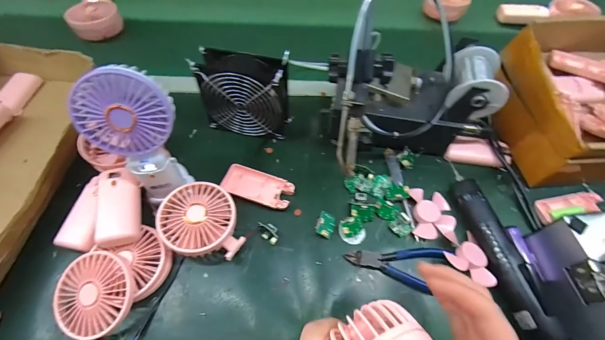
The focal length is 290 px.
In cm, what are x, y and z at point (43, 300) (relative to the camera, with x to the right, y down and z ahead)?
(-29.7, 15.0, 33.6)

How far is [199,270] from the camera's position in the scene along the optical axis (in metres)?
0.358

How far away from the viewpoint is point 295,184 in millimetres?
423

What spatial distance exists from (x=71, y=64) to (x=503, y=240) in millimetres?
676

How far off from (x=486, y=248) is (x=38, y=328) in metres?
0.524

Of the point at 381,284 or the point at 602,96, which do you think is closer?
the point at 381,284

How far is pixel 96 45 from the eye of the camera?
588 mm

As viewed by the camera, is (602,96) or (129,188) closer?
(129,188)

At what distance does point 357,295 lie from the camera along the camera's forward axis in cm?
34.6

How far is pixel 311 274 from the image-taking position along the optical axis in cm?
35.3

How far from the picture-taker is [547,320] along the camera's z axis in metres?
0.305

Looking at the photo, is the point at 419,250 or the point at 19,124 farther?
the point at 19,124

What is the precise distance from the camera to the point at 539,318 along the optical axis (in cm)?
30.9

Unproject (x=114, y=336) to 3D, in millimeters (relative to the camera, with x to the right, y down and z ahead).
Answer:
(-202, 179, 315)

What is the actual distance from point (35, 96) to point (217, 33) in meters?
0.378

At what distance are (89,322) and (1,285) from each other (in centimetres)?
12.8

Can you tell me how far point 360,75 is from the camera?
11.48 inches

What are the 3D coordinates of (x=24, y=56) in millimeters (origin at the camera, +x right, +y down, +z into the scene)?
(-461, -188, 487)

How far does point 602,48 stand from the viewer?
47.5 centimetres

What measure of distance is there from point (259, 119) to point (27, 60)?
1.360ft
